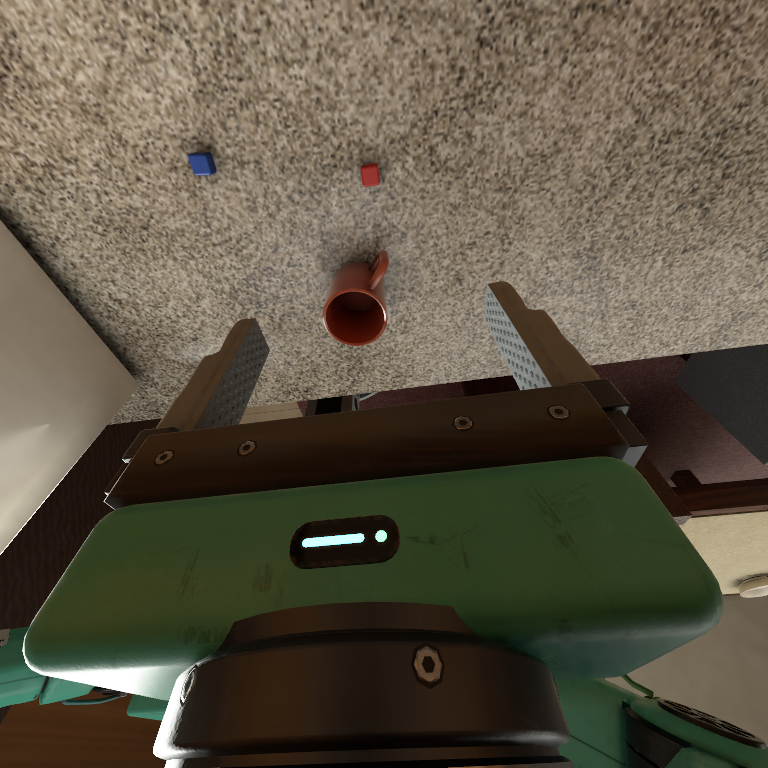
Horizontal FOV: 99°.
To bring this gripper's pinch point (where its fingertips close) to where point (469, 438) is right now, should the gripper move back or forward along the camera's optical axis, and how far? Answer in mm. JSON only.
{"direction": "back", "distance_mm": 92}

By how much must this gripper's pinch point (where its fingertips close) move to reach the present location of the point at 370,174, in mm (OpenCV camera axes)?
(-9, -201, 202)

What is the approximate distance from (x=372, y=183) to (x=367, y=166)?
17 mm

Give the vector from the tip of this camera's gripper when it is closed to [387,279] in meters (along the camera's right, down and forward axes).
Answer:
(0.011, -0.116, 0.302)

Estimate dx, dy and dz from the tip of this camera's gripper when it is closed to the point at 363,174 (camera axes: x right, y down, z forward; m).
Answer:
(-0.017, -0.201, 0.201)

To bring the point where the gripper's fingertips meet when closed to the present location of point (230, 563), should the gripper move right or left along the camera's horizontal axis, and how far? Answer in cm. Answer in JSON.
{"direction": "left", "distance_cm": 2.0}

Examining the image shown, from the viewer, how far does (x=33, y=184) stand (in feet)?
1.24

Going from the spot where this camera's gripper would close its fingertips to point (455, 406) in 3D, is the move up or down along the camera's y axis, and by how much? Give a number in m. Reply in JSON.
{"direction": "down", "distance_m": 0.038}

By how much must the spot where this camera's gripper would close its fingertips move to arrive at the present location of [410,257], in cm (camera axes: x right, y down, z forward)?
(4.2, -14.0, 28.3)

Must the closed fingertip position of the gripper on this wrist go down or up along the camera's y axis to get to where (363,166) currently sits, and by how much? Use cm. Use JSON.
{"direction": "up", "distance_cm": 20.8}

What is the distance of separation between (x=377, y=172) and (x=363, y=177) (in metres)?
0.02

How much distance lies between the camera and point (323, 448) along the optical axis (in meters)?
0.07

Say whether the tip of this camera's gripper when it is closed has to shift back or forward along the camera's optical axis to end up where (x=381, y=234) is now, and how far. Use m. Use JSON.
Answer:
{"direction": "forward", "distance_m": 0.262}

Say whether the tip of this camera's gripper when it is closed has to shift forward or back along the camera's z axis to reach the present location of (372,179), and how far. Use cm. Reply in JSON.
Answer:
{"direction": "forward", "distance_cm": 20.5}

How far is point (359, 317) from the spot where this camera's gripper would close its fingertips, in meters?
0.32

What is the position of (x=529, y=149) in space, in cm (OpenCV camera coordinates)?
(16.4, -26.5, 36.8)

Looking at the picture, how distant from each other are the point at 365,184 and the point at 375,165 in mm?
21

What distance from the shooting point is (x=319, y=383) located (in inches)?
23.12

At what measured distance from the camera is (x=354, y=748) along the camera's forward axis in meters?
0.03

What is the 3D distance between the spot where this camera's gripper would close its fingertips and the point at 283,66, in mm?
333
